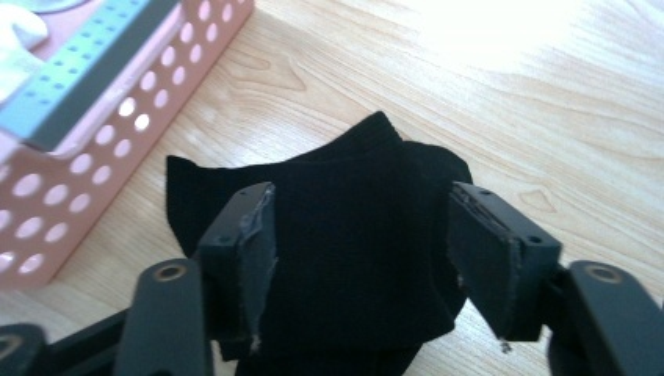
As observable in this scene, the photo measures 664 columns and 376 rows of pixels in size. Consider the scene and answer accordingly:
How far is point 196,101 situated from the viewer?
19.0 cm

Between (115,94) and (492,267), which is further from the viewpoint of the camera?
(115,94)

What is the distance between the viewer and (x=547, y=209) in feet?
0.618

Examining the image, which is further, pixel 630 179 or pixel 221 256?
pixel 630 179

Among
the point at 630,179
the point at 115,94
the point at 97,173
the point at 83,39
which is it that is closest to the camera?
the point at 83,39

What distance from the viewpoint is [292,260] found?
0.163 m

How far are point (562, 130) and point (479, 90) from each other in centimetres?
5.5

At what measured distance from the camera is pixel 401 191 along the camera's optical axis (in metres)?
0.173

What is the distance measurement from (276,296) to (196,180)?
2.91 inches

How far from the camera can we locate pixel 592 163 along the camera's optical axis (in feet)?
0.649

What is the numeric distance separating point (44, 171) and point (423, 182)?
6.26 inches

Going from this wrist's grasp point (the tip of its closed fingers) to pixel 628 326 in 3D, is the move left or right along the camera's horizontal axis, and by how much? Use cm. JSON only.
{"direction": "right", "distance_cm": 3.6}

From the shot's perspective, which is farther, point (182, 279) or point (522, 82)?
point (522, 82)

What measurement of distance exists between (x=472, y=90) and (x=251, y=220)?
0.175 metres

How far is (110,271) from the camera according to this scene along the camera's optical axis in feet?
0.539

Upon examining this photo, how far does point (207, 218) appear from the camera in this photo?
0.566ft

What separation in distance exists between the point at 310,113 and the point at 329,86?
2.0 cm

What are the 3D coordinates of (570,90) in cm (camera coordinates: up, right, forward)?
(6.1, 14.9, 21.0)

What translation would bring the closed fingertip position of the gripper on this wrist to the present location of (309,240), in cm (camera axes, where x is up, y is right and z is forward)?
(-1.9, -2.0, 5.4)

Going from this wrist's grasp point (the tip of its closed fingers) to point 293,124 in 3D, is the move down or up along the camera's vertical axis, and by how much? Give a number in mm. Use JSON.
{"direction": "up", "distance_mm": 42}

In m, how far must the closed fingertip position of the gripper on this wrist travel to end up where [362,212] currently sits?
0.060

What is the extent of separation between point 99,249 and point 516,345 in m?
0.211

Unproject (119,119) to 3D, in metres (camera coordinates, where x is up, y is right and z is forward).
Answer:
(0.029, -0.091, 0.146)

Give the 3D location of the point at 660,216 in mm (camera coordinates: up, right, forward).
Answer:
(-17, 186, 192)

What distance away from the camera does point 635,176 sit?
0.197 metres

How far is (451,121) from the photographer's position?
0.651ft

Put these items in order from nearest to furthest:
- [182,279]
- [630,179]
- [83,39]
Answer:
[182,279], [83,39], [630,179]
